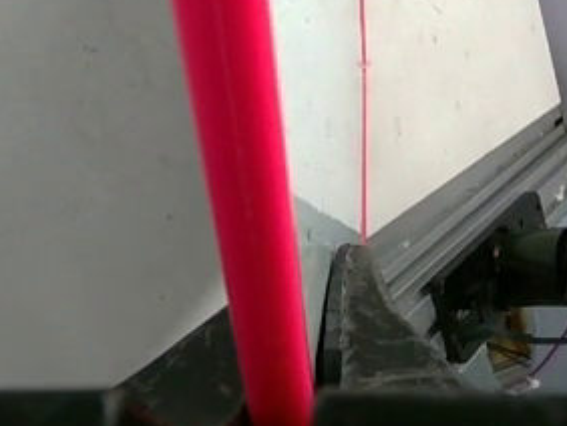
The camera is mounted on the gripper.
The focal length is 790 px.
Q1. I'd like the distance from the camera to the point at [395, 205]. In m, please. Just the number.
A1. 0.541

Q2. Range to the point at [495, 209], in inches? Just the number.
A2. 25.2

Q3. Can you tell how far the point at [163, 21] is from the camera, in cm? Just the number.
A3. 39.4

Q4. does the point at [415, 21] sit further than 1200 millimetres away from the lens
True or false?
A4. False

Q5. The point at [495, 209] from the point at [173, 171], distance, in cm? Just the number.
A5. 33.6

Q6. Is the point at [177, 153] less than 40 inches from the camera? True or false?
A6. True

